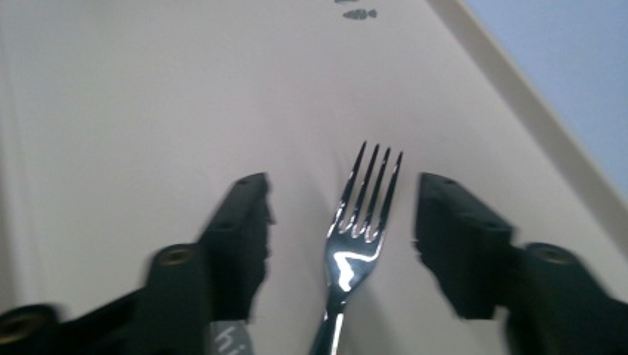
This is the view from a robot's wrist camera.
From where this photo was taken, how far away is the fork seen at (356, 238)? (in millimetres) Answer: Maybe 150 millimetres.
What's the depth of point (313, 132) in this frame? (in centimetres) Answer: Depth: 16.9 centimetres.
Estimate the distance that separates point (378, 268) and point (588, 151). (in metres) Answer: They're about 0.129 metres apart.
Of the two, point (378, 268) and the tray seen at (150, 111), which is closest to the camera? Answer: point (378, 268)
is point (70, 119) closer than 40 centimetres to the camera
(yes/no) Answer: yes
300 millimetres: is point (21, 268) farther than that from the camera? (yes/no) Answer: no
